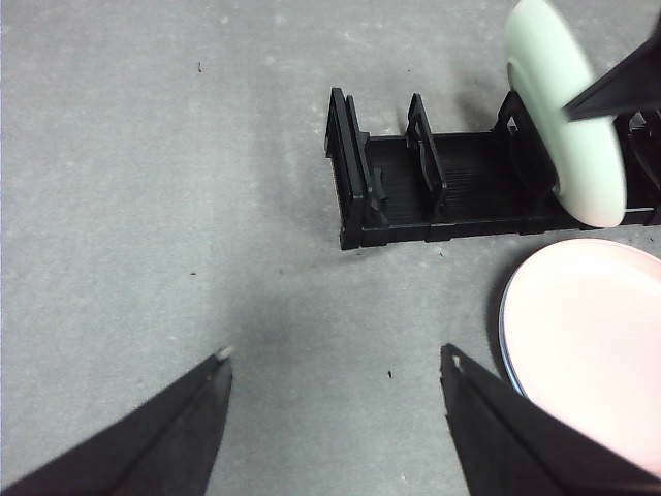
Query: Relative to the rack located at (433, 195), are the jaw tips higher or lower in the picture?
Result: In the picture, the jaw tips appear lower than the rack located at (433, 195).
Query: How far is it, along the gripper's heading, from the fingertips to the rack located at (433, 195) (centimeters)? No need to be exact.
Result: Around 28cm to go.
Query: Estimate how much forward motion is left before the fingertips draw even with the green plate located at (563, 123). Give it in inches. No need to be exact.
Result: Close to 9in.
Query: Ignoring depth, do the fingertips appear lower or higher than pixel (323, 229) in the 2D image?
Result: The fingertips are lower in the 2D image.
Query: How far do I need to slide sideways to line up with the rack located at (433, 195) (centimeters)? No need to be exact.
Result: Should be 8cm to the right.
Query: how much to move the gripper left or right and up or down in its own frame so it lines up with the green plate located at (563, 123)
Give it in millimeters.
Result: Move 152mm to the right and 38mm up.
